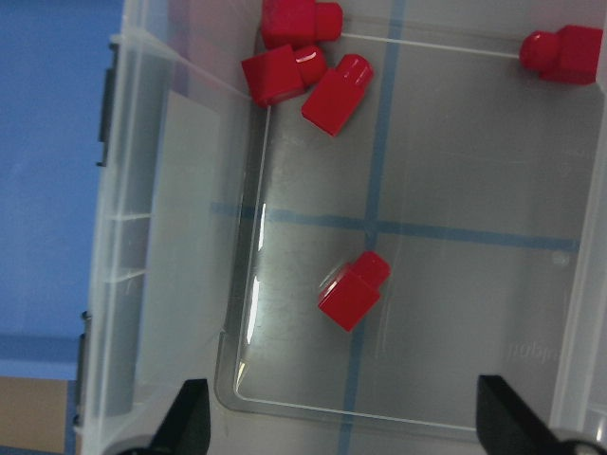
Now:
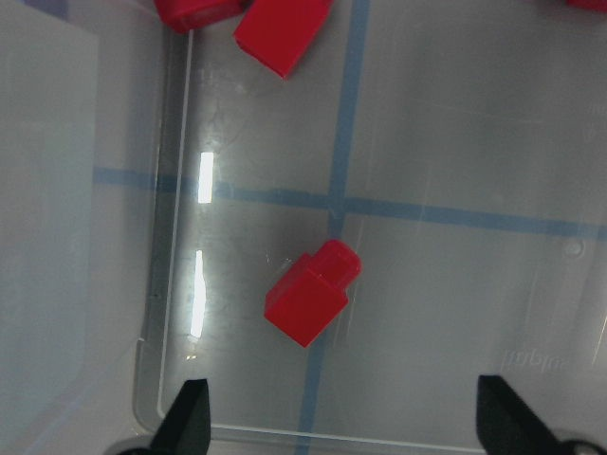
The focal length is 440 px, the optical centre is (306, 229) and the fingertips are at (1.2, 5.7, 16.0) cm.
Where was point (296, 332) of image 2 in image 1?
[342, 319]
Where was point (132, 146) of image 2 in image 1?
[229, 185]
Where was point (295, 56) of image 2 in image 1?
[342, 121]
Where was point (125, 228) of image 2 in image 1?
[221, 243]
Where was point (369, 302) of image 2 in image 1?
[398, 301]
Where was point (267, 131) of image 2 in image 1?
[320, 173]
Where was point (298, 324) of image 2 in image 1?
[343, 313]
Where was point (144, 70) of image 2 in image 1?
[239, 134]
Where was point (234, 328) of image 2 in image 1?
[294, 321]
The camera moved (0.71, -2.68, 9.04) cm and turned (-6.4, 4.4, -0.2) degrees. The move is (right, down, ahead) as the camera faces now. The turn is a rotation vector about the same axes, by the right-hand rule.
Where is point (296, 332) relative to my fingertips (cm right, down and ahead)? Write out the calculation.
Match in image 1: (342, 319)
Lens distortion: small
Corrected for the turn = (342, 319) rotated by (6.4, -4.4, 0.2) degrees = (308, 269)
Parallax in y = 269 − 332 = -63 px
Pixels from centre = 269 − 229 = 40 px
Depth = (focal length × move down − pixels from centre × move ahead) / parallax = (440 × (-2.68) − 40 × 9.04) / (-63) = (-1179.2 − 361.6) / (-63) = -1540.8 / (-63) = 24.5 cm
Right of the camera = (x − centre x) × depth / focal length = (296 − 306) × 24.5 / 440 = -0.6 cm
Down from the camera = (y − centre y) × depth / focal length = (332 − 229) × 24.5 / 440 = 5.7 cm
From the fingertips = (right, down, depth) − fingertips = (-0.6, 5.7, 24.5) − (1.2, 5.7, 16.0) = (-1.8, 0.0, 8.5) cm
Between the fingers? no
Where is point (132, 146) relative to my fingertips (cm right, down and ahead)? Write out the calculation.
Match in image 1: (229, 185)
Lens distortion: small
Corrected for the turn = (229, 185) rotated by (6.4, -4.4, 0.2) degrees = (192, 133)
Parallax in x = 192 − 132 = 60 px
Pixels from centre = 192 − 306 = -114 px
Depth = (focal length × move right − pixels from centre × move ahead) / parallax = (440 × 0.71 − (-114) × 9.04) / 60 = (312.4 − (-1030.56)) / 60 = 1342.96 / 60 = 22.4 cm
Right of the camera = (x − centre x) × depth / focal length = (132 − 306) × 22.4 / 440 = -8.9 cm
Down from the camera = (y − centre y) × depth / focal length = (146 − 229) × 22.4 / 440 = -4.2 cm
From the fingertips = (right, down, depth) − fingertips = (-8.9, -4.2, 22.4) − (1.2, 5.7, 16.0) = (-10.1, -9.9, 6.4) cm
Between the fingers? no
